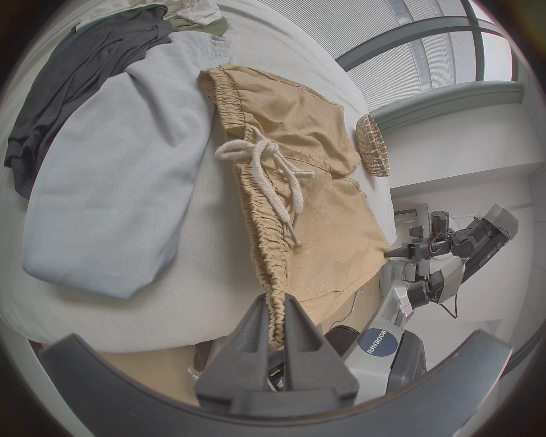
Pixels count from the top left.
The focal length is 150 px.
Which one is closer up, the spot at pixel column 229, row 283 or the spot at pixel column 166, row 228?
The spot at pixel column 166, row 228.
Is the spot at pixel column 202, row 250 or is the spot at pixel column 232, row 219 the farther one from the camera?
The spot at pixel column 232, row 219.
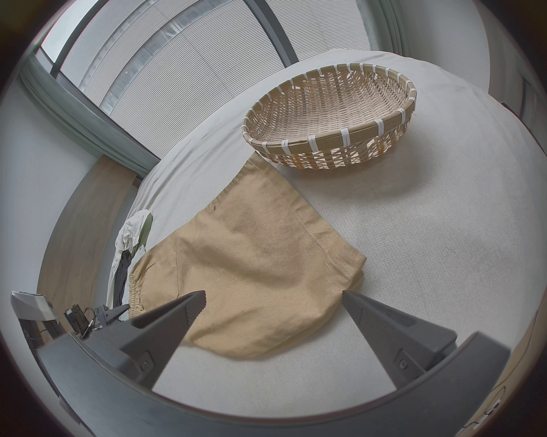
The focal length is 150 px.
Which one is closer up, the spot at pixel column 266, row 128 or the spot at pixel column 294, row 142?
The spot at pixel column 294, row 142.
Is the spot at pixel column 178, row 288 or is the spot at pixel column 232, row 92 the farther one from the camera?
The spot at pixel column 232, row 92.
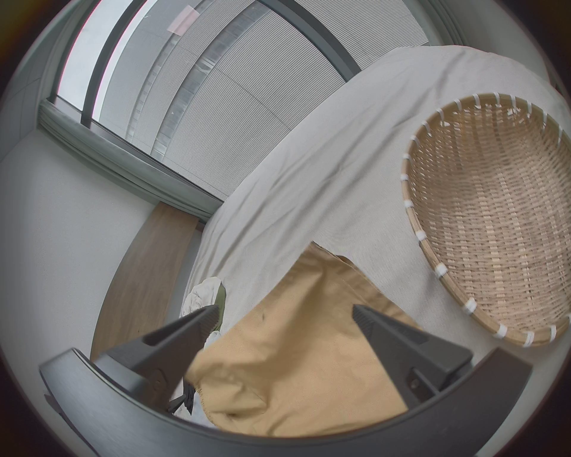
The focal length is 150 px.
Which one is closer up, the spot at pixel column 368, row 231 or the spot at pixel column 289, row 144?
The spot at pixel column 368, row 231.
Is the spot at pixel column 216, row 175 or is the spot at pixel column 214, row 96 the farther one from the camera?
The spot at pixel column 216, row 175.
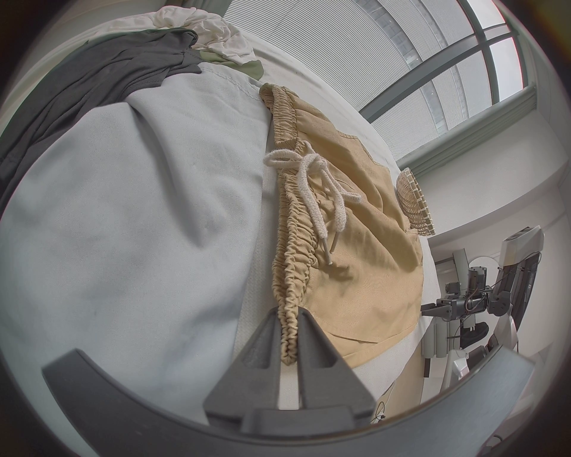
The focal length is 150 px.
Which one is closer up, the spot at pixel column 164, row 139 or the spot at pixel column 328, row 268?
The spot at pixel column 164, row 139.
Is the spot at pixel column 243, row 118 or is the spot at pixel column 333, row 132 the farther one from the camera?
The spot at pixel column 333, row 132.
